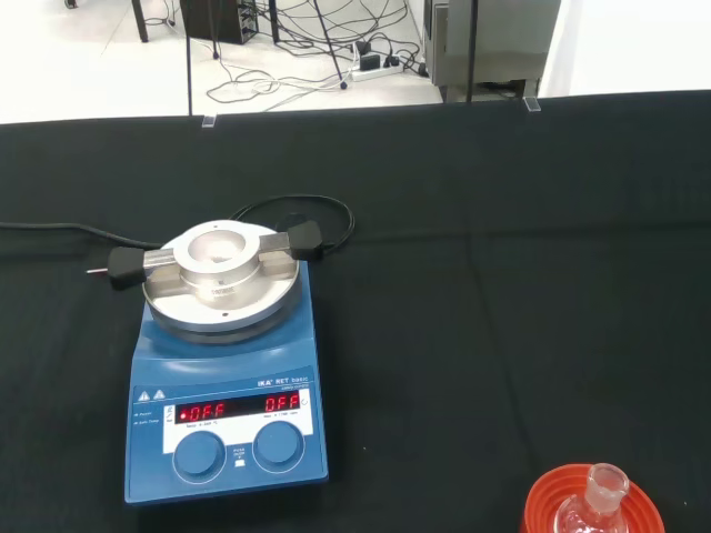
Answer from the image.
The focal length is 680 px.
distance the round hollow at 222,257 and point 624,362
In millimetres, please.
The distance is about 393 mm.
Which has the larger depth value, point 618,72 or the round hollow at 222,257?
Point 618,72 is further away.
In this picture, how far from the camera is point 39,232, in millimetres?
It's roughly 827 mm from the lens.
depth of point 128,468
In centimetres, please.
I'd estimate 53 cm.
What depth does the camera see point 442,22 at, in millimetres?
The camera is 2472 mm from point 442,22.
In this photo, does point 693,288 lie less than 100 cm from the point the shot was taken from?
Yep
